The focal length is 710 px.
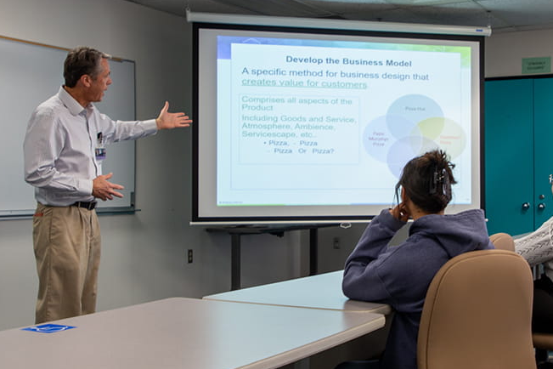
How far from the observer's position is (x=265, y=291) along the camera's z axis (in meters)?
2.41

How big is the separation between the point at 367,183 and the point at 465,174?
78 centimetres

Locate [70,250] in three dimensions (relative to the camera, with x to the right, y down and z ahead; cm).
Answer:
(-86, 28, 315)

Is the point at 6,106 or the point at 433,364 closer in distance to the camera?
the point at 433,364

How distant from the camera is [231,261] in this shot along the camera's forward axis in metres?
5.78

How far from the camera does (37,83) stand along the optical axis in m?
4.69

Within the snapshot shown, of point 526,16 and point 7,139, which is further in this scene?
point 526,16

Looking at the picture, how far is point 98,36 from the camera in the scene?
5179mm

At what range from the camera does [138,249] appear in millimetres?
5437

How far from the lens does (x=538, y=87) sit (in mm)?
6251

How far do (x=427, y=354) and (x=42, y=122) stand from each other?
2.09m

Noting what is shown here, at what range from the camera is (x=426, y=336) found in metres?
1.71

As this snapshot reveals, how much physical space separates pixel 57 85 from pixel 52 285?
2031 mm

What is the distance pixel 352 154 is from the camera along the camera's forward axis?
5156 mm

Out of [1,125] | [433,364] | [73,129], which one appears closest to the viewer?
[433,364]

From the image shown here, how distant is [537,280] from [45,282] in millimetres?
2120

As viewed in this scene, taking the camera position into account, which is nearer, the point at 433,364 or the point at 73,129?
the point at 433,364

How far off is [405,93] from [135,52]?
2031mm

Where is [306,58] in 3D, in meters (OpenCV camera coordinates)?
(0.22, -0.91, 5.12)

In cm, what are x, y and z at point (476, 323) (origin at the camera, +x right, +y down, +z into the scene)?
(50, 35, 175)

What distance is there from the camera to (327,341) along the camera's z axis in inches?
63.0

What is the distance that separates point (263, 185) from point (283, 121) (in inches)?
18.8

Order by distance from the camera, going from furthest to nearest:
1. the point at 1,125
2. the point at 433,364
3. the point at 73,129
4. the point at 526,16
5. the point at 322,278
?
1. the point at 526,16
2. the point at 1,125
3. the point at 73,129
4. the point at 322,278
5. the point at 433,364
